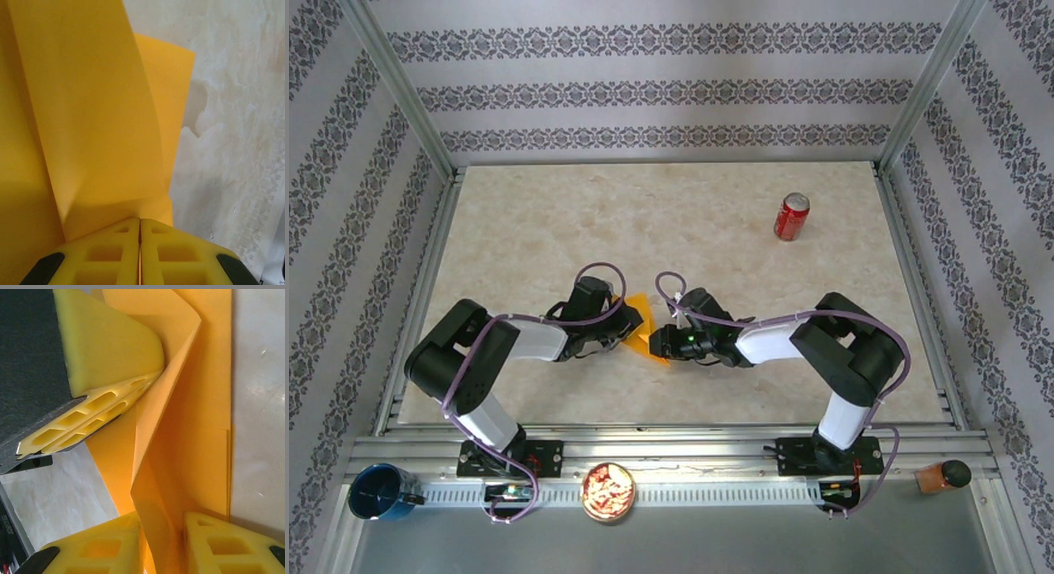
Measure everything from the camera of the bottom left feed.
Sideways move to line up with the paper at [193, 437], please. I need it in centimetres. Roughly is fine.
Best guess: 1 cm to the right.
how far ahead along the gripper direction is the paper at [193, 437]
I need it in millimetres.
Around 13 mm forward.
